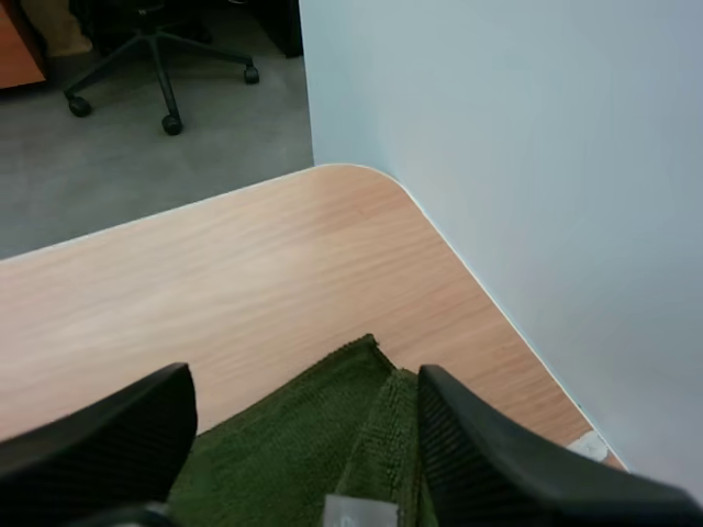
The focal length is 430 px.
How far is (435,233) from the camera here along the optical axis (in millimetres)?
253

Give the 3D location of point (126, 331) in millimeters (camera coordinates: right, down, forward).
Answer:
(-114, 32, 211)

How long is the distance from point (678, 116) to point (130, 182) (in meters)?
1.466

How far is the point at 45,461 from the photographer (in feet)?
0.208

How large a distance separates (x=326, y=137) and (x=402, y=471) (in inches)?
11.54

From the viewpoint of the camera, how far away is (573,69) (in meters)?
0.135

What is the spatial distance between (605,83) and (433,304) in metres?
0.127

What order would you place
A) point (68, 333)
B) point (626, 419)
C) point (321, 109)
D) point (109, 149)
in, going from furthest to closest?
1. point (109, 149)
2. point (321, 109)
3. point (68, 333)
4. point (626, 419)

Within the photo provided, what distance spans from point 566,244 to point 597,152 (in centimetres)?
4.0

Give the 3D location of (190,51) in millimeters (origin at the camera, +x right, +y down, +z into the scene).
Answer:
(-636, -833, 1619)

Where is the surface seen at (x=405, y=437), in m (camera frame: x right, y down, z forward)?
(0.020, 0.068, 0.171)

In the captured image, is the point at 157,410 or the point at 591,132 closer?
the point at 157,410

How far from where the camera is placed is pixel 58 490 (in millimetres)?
66

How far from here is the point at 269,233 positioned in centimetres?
25.0

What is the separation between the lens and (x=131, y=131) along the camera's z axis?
1.479 meters

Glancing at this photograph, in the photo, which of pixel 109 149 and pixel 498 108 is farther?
pixel 109 149

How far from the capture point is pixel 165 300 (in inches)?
8.73

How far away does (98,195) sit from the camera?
1.289 m

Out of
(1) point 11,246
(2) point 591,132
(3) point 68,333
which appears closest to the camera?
(2) point 591,132

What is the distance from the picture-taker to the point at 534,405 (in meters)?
0.193

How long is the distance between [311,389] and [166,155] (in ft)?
4.674

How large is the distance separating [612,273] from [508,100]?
3.03 inches

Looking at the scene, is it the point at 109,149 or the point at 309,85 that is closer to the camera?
the point at 309,85
